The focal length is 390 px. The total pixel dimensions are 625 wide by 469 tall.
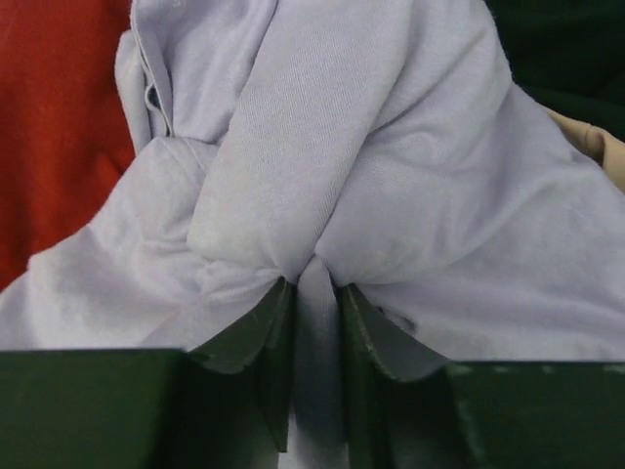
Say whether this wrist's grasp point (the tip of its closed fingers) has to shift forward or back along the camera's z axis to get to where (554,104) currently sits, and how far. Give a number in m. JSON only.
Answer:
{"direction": "forward", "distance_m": 0.019}

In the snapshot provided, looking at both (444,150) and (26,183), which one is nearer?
(444,150)

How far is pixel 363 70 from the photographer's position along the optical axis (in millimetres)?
116

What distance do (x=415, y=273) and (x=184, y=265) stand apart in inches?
3.30

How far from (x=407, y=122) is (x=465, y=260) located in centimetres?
5.1

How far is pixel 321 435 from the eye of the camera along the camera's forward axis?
12.1cm

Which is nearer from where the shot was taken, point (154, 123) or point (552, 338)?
point (552, 338)

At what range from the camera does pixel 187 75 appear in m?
0.144

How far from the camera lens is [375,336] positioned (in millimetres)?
89

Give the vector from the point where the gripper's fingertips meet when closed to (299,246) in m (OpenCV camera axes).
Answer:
(-0.005, -0.016, -0.027)

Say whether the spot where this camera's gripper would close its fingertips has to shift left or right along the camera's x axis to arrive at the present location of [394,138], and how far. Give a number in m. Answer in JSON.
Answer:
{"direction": "right", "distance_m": 0.026}

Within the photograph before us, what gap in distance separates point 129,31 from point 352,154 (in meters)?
0.100

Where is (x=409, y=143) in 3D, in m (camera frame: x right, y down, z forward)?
(0.030, -0.033, 0.128)

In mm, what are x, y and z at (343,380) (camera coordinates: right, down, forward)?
(7, 45, 123)

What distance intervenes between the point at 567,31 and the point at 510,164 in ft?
0.234

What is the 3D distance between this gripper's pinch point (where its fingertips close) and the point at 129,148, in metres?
0.097

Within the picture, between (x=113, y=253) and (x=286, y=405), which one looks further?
(x=113, y=253)

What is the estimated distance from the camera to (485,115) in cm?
13.7

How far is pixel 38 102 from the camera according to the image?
144 mm

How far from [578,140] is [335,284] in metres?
0.128

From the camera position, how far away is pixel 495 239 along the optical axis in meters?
0.135

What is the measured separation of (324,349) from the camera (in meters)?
0.123

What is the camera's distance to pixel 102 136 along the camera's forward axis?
0.504 feet

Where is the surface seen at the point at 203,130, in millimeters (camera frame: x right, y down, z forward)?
(-44, -41, 144)

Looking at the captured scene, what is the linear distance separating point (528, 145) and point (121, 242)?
0.541ft
